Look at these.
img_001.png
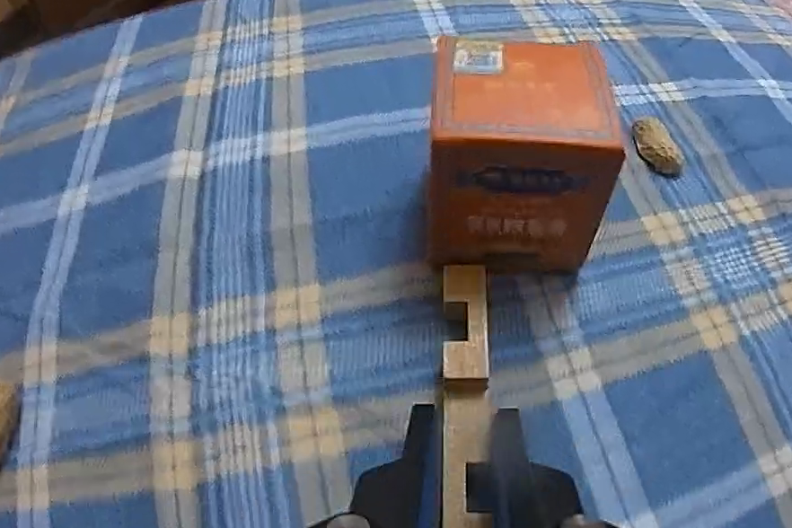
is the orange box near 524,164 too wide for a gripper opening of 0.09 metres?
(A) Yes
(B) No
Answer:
(B)
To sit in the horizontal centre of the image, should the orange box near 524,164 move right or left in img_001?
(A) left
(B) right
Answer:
(A)
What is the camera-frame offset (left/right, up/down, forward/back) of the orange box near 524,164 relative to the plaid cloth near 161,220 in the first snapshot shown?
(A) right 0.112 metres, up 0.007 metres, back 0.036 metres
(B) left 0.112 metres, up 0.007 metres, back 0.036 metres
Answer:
(A)
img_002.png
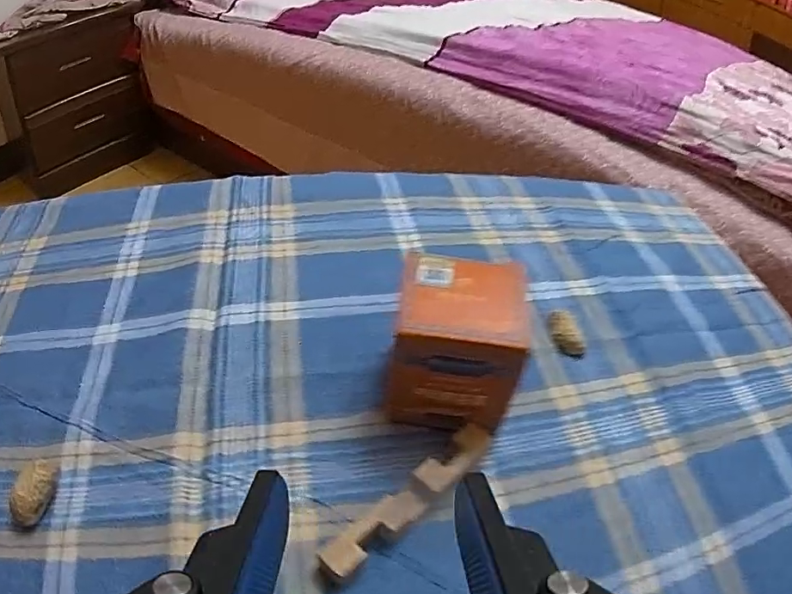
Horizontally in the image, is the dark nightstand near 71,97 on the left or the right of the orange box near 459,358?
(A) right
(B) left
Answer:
(B)
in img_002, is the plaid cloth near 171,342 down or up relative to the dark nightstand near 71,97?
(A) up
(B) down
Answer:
(B)
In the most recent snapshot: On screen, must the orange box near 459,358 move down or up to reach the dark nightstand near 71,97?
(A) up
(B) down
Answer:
(A)
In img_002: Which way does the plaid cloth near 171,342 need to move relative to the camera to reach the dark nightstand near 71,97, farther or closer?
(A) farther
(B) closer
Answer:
(A)
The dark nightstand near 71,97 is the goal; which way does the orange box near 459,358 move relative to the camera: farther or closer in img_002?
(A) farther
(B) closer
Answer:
(A)
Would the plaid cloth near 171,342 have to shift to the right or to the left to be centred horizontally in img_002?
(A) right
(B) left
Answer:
(A)
